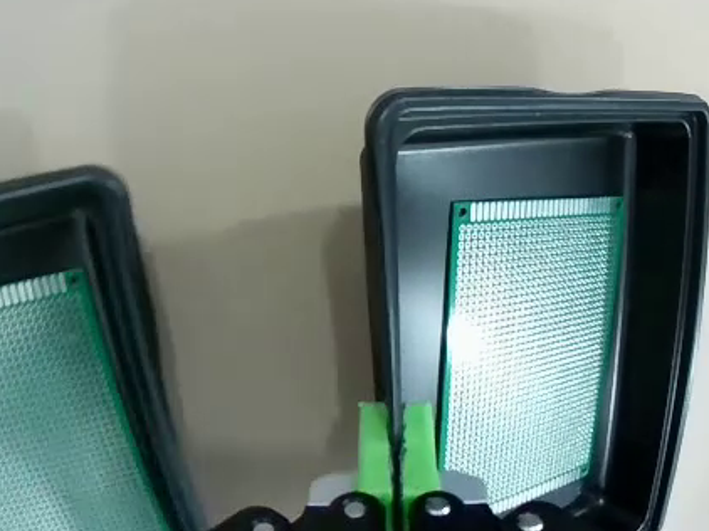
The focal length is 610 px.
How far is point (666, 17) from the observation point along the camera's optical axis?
0.240m

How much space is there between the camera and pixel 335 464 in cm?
22.1

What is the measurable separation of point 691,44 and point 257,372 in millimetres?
250

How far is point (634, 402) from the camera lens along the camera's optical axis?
0.624 ft

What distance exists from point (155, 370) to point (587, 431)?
0.471 feet

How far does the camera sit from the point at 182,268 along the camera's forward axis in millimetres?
179

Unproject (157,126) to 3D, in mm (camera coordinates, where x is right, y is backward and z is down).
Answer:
(-57, -165, -39)

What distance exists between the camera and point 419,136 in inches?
5.63

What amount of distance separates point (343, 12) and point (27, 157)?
10.5cm

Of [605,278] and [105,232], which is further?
[605,278]

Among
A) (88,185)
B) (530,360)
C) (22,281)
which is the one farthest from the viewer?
(530,360)

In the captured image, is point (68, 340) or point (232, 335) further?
point (232, 335)

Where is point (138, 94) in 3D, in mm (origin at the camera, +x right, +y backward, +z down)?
(-62, -161, -48)

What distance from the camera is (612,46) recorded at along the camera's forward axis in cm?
22.9

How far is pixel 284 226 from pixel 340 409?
71 mm

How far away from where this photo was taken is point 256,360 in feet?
0.645

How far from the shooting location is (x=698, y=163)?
15.9cm

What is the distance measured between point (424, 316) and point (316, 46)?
0.089 metres

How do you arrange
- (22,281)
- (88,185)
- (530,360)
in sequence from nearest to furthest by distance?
(88,185), (22,281), (530,360)

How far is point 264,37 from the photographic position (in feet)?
0.564

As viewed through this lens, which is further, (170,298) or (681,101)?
(170,298)

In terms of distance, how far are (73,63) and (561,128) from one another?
13.8 centimetres

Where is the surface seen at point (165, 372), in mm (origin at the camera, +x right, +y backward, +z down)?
(-60, -184, 34)
